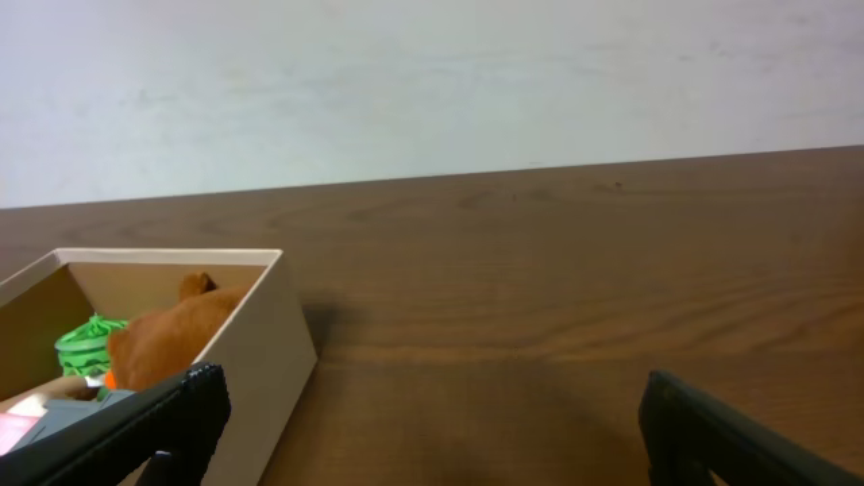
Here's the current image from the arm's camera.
Prompt: What's the horizontal offset of the brown plush from the tool tip in this view?
Response: Something like 6 inches left.

Prompt: what's the forward distance to the round green ridged toy from the fingertips along the tool axis
Response: About 7 inches.

Prompt: Need to know: does aligning with the round green ridged toy require a leftward move of the jaws? Reply YES or NO.
Response: YES

Prompt: How far ahead of your fingertips is the brown plush, counting only the way the gripper faces?
Response: 5 inches along the approach axis.

